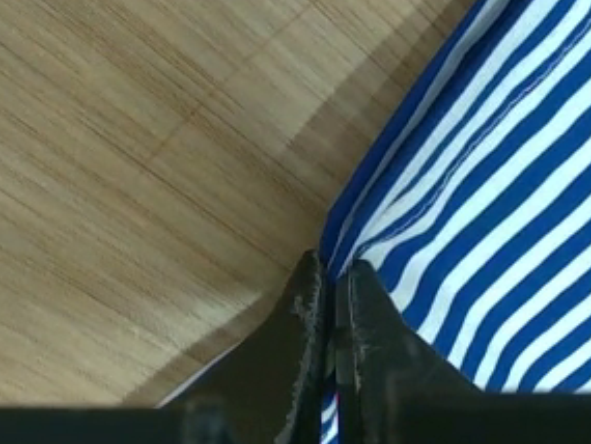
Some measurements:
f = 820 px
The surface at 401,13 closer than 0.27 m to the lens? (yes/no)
Yes.
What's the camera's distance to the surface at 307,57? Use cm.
About 14 cm.
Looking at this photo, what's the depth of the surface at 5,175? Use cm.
About 13 cm.
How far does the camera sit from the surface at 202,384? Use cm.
About 9 cm.
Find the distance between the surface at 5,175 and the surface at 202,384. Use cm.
About 6 cm.
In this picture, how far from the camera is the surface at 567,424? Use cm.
About 3 cm.
